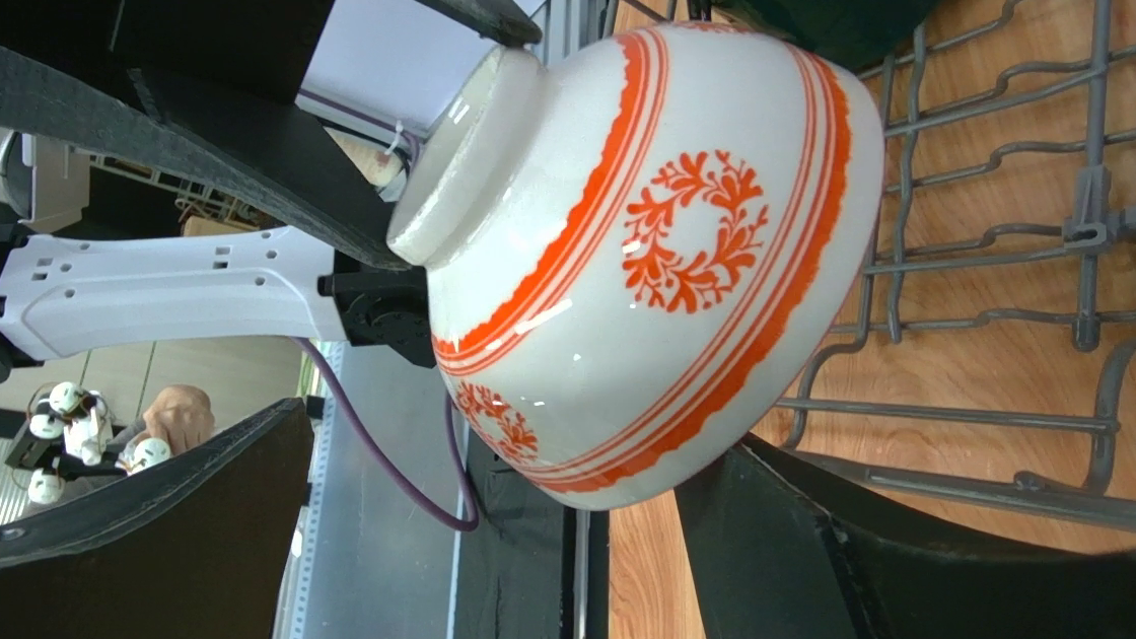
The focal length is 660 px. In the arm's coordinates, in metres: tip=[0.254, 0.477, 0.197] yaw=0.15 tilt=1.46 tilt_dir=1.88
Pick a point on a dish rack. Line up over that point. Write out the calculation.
Dish rack: pixel (1097, 226)
Where the gripper would land: (892, 511)
Error right in the image ≈ 0.089 m
Error up in the image ≈ 0.069 m
Image right, in the arm's axes = (cos(yaw), sin(yaw)) = (cos(0.15), sin(0.15)) = (0.989, 0.149)
Image up, in the arm's axes = (-sin(yaw), cos(yaw)) = (-0.149, 0.989)
Move = error right × image right + error up × image up = 0.089 × (0.989, 0.149) + 0.069 × (-0.149, 0.989) = (0.078, 0.082) m
New position = tip + move = (0.254, 0.477) + (0.078, 0.082) = (0.332, 0.559) m
Distance to move = √(0.078² + 0.082²) = 0.113 m
Lined up to begin with (within 0.02 m)? 0.113 ≥ 0.02, so no
